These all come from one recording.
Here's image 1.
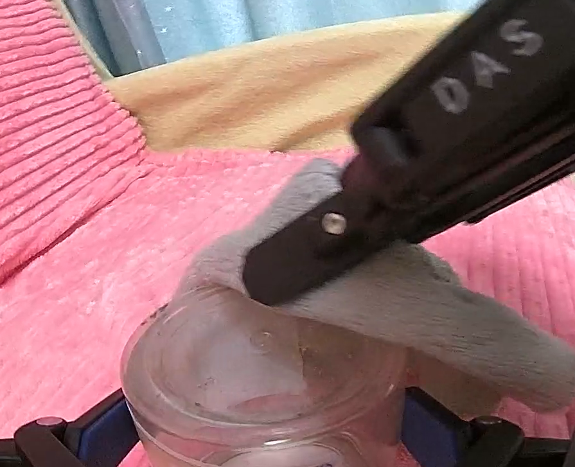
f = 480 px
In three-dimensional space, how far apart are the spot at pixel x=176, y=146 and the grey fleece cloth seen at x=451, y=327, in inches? 24.7
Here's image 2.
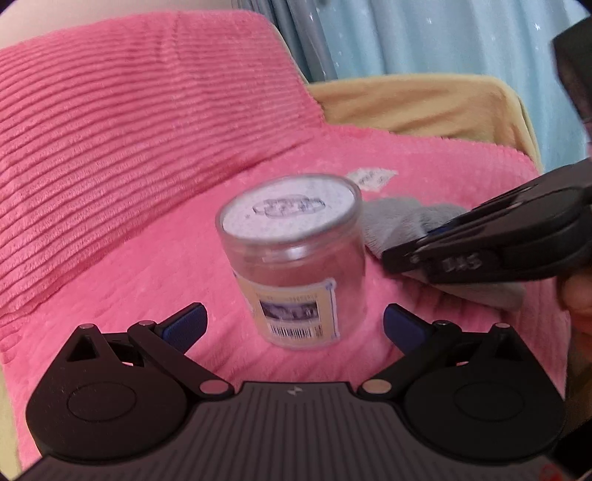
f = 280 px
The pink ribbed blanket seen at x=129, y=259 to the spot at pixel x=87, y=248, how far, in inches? 3.4
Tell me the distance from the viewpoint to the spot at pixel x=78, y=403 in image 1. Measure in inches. 10.2
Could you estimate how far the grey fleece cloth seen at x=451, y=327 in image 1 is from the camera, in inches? 4.6
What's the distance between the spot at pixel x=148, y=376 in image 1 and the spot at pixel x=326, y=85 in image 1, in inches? 20.6
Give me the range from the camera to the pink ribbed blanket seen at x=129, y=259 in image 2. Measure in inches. 12.6
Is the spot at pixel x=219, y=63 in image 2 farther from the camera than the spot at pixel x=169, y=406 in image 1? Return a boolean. true
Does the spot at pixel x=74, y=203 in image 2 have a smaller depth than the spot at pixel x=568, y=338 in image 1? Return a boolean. false
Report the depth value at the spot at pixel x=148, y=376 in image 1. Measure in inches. 4.7
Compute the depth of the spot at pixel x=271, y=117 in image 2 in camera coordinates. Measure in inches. 23.3
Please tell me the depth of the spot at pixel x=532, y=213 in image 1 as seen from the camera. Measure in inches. 14.5
